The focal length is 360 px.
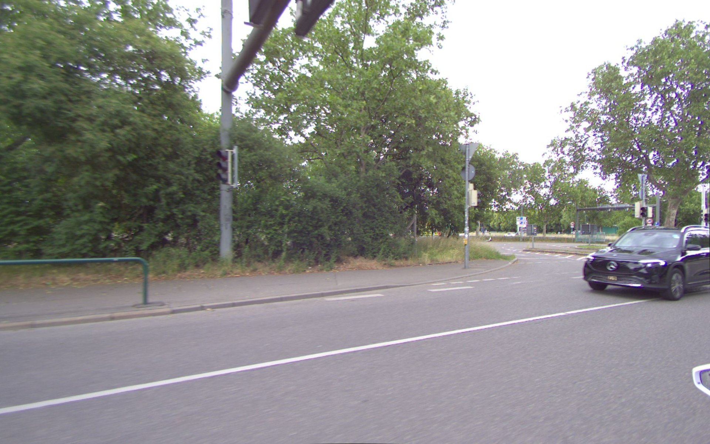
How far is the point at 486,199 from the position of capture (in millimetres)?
24096

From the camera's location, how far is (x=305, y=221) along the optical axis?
39.2 ft

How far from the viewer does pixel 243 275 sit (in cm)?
1009

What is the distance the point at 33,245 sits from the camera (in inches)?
360

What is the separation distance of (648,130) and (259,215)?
27377 mm

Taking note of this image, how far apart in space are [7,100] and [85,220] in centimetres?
332

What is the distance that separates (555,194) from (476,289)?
55295 millimetres

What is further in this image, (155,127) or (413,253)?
(413,253)

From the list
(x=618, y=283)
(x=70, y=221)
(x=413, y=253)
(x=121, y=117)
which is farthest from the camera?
(x=413, y=253)

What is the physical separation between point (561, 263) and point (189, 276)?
1481 cm

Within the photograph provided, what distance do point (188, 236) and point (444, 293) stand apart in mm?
7680

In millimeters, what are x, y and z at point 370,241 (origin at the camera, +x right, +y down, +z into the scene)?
(492, 633, 13895)

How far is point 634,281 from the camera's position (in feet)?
27.8

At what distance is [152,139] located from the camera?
9.82m

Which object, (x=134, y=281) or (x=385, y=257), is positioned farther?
(x=385, y=257)

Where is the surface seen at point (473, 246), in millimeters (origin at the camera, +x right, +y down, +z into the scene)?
(6150, 1128, 19340)

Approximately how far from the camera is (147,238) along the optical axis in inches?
392

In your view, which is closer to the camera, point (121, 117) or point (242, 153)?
point (121, 117)

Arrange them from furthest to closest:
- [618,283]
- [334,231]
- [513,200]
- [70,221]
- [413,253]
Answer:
[513,200]
[413,253]
[334,231]
[618,283]
[70,221]

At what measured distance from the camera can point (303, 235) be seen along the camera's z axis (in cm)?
1209

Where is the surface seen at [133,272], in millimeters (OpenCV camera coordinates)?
(-5747, 1167, 9319)

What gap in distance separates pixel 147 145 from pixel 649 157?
3805cm

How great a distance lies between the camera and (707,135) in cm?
2592
